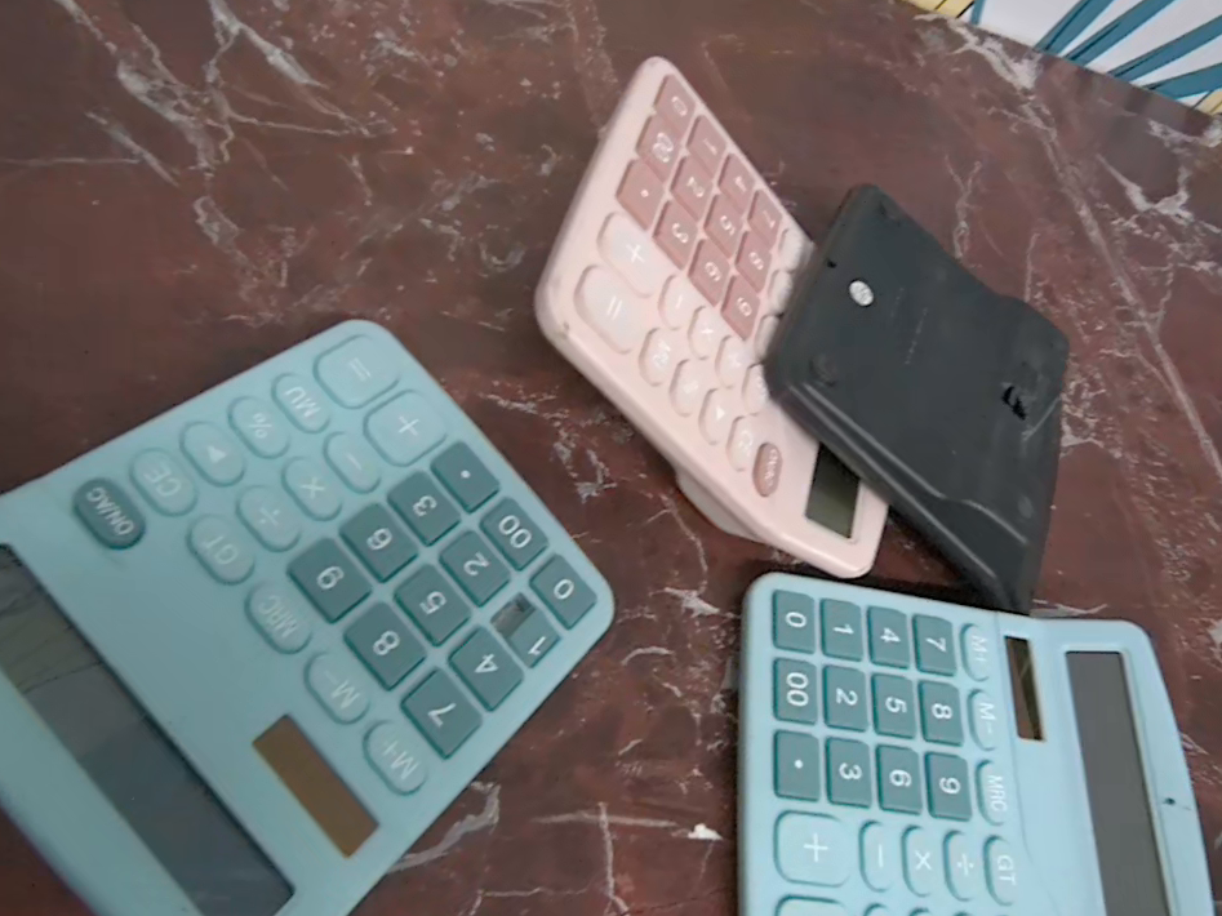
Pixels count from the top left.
Pushing it toward the image centre, which direction does the outer blue calculator @ (226, 641) go: right or left?
(a) right
(b) left
=> (a) right
In a pixel editor, which arrow, left or right, would you hold to drag a marker placed on the pink calculator @ (681, 254) over to the outer blue calculator @ (226, 641)?
(a) left
(b) right
=> (a) left
If this photo were flipped upside down, would the outer blue calculator @ (226, 641) appear below the pink calculator @ (681, 254)?
(a) yes
(b) no
=> (b) no
